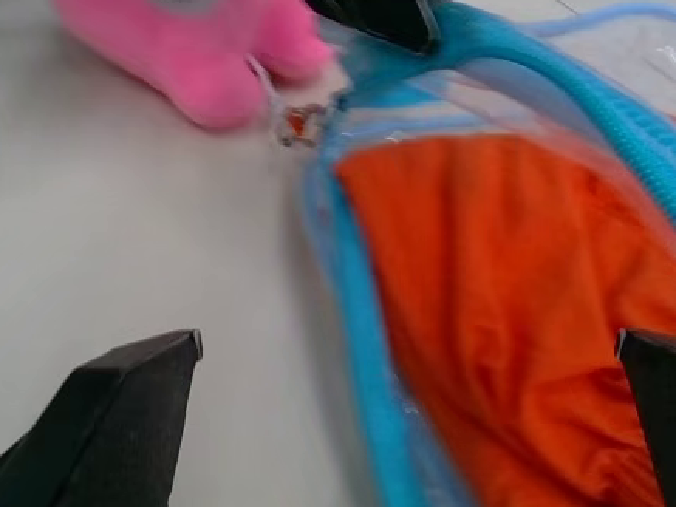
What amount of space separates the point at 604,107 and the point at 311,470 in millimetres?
109

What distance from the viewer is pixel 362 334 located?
0.167 metres

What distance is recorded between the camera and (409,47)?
13.6 cm

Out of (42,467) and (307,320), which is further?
(307,320)

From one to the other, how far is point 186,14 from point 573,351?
16.6cm

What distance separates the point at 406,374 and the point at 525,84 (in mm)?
81

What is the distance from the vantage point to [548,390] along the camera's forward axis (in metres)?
0.152

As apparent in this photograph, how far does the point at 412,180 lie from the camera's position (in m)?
0.197

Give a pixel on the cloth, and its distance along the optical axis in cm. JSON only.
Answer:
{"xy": [537, 316], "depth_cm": 16.3}

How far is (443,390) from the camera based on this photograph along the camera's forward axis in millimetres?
158

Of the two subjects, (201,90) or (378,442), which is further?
(201,90)

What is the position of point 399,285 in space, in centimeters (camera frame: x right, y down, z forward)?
(1.8, 0.9, 17.3)

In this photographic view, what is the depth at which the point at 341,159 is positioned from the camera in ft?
0.671

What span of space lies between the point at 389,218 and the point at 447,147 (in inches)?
1.48

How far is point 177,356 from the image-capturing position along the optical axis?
9.3 centimetres

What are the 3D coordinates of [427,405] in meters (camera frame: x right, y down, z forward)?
(0.024, 0.040, 0.159)

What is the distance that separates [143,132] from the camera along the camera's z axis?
9.30 inches

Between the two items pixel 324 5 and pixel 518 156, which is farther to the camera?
pixel 518 156
